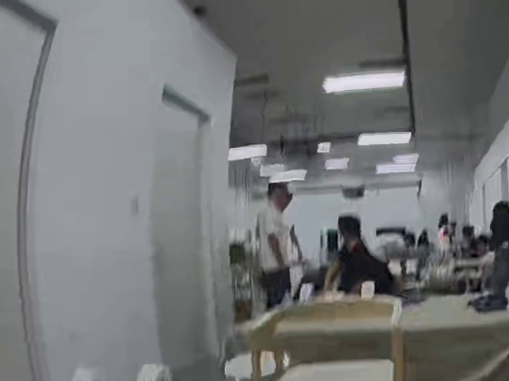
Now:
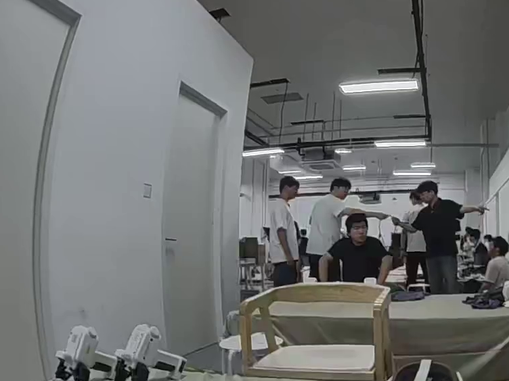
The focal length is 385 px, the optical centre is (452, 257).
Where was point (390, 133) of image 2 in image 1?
[373, 127]
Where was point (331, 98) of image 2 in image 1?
[313, 93]
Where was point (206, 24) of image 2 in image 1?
[187, 23]
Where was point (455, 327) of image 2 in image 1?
[462, 334]
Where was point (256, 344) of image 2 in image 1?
[265, 369]
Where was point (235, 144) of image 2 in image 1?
[220, 149]
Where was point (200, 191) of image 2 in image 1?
[187, 199]
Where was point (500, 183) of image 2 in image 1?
[486, 175]
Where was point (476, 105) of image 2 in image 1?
[461, 97]
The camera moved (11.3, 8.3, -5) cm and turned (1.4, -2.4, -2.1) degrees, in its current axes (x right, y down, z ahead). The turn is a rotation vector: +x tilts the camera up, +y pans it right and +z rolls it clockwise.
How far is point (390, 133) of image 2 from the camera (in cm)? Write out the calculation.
Same point in image 1: (373, 127)
Lens distortion: too large to triangulate
Depth ≈ 790.5 cm
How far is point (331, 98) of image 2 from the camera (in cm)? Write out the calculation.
Same point in image 1: (313, 93)
Lens distortion: too large to triangulate
Depth ≈ 769.9 cm
